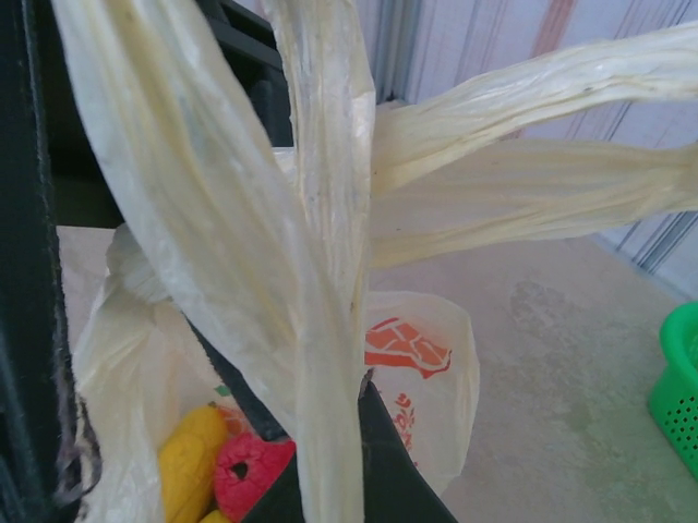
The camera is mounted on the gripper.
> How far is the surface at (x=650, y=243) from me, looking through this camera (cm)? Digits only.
55.3
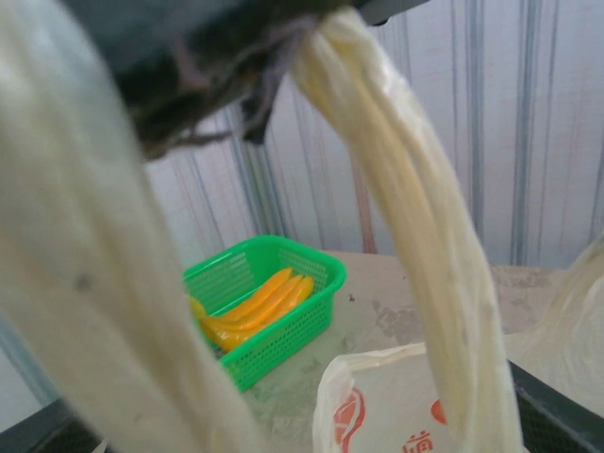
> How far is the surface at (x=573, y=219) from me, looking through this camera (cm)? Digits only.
62.3
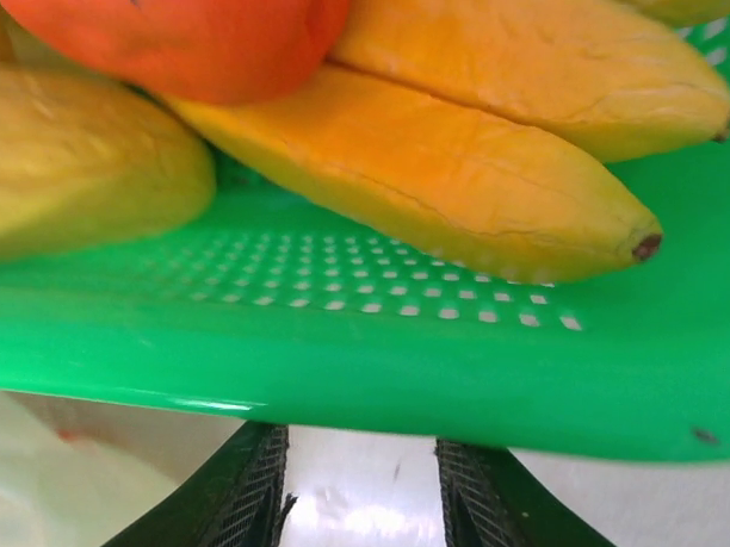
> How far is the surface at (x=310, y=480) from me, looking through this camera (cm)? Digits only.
18.4
